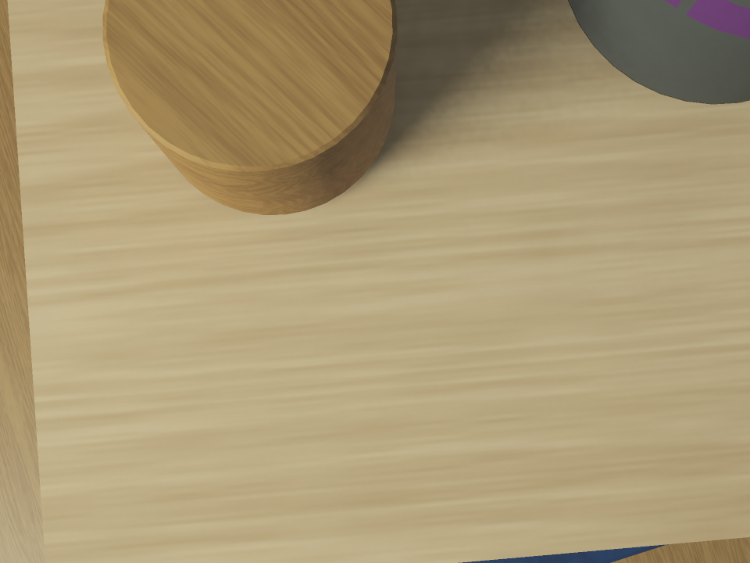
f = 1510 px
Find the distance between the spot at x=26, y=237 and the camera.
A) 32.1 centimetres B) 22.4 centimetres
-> A
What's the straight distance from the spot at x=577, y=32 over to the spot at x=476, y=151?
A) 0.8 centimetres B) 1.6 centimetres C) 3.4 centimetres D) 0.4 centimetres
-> C
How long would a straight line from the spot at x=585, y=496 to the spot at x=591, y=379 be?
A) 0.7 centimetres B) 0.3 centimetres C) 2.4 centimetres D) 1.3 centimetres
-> C
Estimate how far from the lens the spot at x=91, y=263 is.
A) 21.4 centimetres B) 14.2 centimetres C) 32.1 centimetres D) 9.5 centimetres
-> C
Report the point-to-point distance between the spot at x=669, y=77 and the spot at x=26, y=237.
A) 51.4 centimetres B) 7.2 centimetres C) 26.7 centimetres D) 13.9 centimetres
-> D
